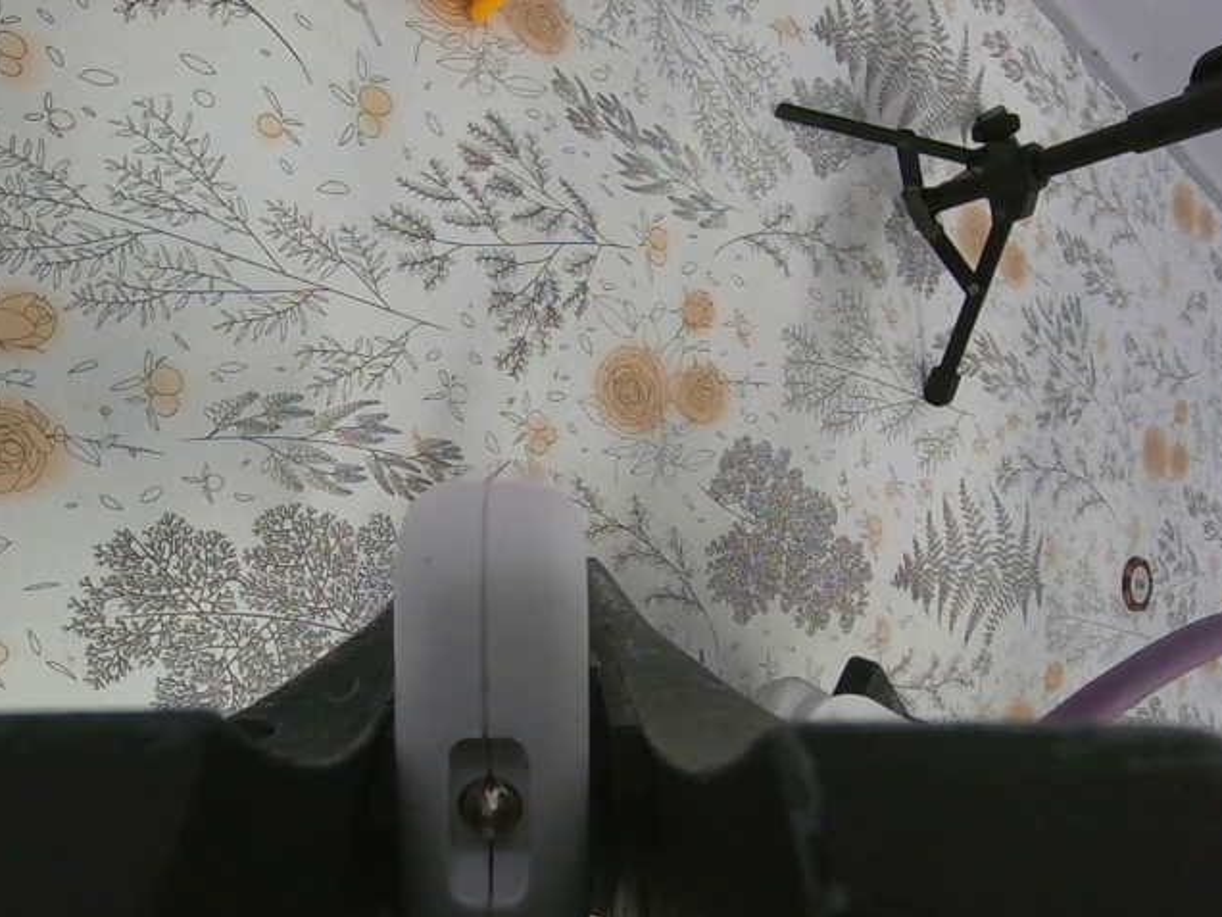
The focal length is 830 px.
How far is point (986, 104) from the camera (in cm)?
51.3
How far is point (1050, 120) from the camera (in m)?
0.551
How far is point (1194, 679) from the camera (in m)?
0.646
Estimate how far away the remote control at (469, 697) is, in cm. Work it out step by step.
True size ≈ 1.6 cm
Edges: (394, 697), (588, 697)
Size in the image = 588 - 394 = 194 px
Distance = focal length × true size / size in the image = 830 × 1.6 / 194 = 6.8 cm
